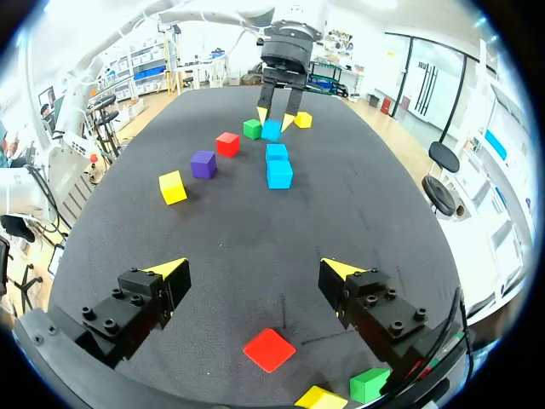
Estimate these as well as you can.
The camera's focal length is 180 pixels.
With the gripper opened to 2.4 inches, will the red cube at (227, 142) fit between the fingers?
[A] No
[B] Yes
[B]
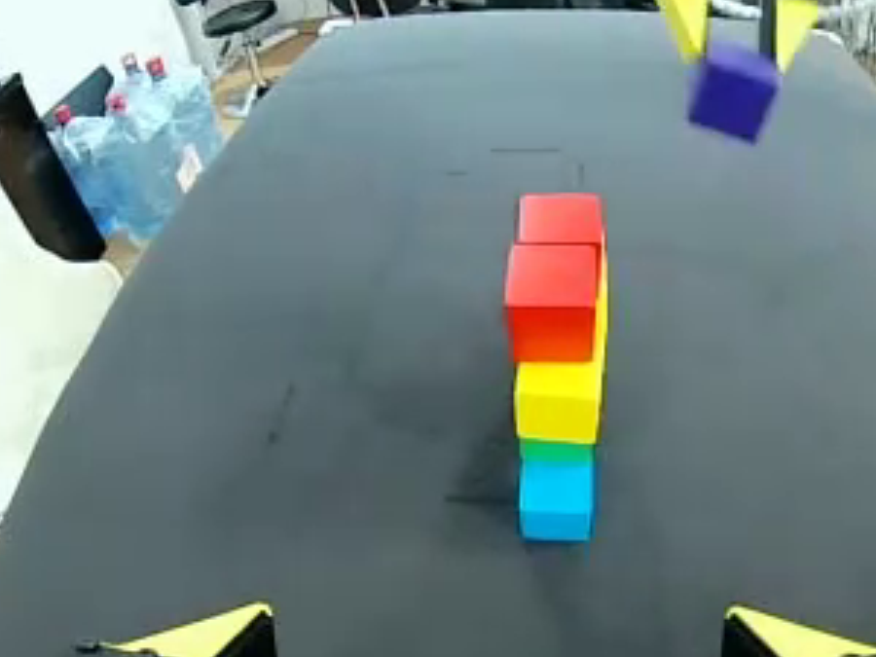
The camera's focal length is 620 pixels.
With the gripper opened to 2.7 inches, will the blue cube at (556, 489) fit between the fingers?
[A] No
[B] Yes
[B]
